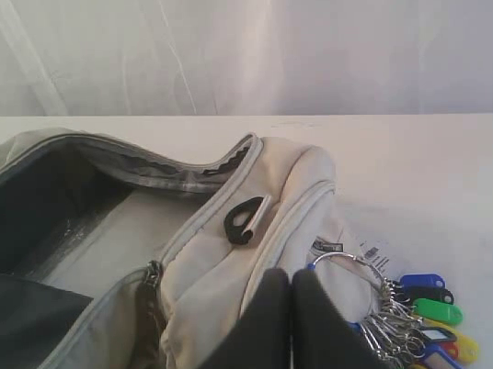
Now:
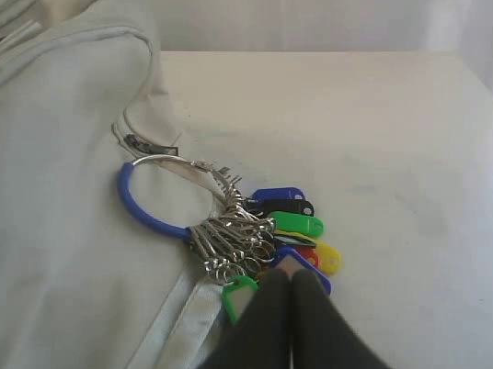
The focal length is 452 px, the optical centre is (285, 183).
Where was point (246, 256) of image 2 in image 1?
[402, 350]
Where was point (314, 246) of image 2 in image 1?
[455, 339]
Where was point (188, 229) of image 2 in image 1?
[357, 324]
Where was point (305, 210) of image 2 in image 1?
[446, 298]
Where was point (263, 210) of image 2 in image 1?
[409, 297]
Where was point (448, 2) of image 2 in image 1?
out of view
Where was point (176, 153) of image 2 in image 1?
[341, 249]
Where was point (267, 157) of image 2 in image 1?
[409, 237]
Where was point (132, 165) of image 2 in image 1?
[314, 266]
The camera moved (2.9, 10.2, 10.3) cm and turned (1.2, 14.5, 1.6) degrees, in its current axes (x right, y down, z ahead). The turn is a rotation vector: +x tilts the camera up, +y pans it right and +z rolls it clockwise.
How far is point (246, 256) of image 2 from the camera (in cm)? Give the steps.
Same point in image 1: (402, 350)
Lens distortion: small
Without the rotation = (402, 350) rotated by (-1.2, -14.5, -1.6) degrees = (290, 353)
Parallax in y = 353 - 256 = 97 px
Pixels from centre = 353 - 183 = 170 px
Depth = (focal length · move down - pixels from centre · move ahead) / parallax = (452 · 10.2 - 170 · 10.3) / 97 = (4610.4 - 1751) / 97 = 2859.4 / 97 = 29.5 cm
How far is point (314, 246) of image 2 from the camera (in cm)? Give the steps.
Same point in image 1: (455, 339)
Lens distortion: small
Without the rotation = (455, 339) rotated by (-1.2, -14.5, -1.6) degrees = (338, 337)
Parallax in y = 337 - 246 = 91 px
Pixels from centre = 337 - 183 = 154 px
Depth = (focal length · move down - pixels from centre · move ahead) / parallax = (452 · 10.2 - 154 · 10.3) / 91 = (4610.4 - 1586.2) / 91 = 3024.2 / 91 = 33.2 cm
